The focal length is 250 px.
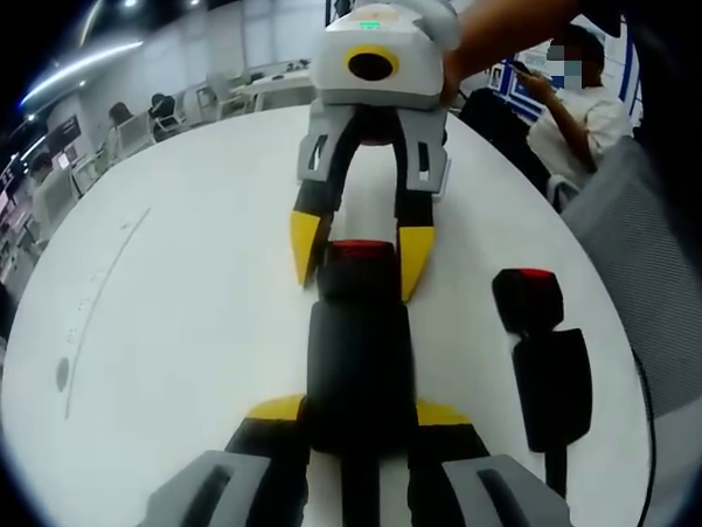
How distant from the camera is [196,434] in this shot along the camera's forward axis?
0.100 meters

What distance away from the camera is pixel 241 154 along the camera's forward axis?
348mm

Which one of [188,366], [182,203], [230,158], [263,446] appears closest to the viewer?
[263,446]

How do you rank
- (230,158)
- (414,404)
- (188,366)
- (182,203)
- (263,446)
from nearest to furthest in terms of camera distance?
(263,446) < (414,404) < (188,366) < (182,203) < (230,158)

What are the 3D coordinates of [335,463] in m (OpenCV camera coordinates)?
(-0.008, 0.102, 0.097)

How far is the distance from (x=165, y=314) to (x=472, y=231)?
0.282 meters

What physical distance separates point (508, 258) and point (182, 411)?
0.932 ft

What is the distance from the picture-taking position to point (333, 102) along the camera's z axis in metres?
0.144

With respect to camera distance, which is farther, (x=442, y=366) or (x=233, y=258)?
(x=233, y=258)

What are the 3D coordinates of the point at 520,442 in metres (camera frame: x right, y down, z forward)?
(0.105, 0.107, 0.095)

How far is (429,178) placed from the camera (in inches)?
5.83

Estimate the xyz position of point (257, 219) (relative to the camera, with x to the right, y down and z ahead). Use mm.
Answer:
(-91, -44, 227)

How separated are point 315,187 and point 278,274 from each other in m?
0.070

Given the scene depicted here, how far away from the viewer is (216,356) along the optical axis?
136mm

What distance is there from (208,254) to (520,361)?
0.847 ft

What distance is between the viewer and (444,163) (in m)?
0.147

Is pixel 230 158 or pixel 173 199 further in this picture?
pixel 230 158

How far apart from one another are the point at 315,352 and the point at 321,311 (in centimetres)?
2.3

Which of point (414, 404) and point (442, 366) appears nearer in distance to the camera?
point (414, 404)

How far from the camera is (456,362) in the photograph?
13.5cm

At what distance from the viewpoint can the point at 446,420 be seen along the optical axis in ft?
0.258

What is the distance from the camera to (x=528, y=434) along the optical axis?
0.092 meters

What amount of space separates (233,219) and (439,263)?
0.656 feet
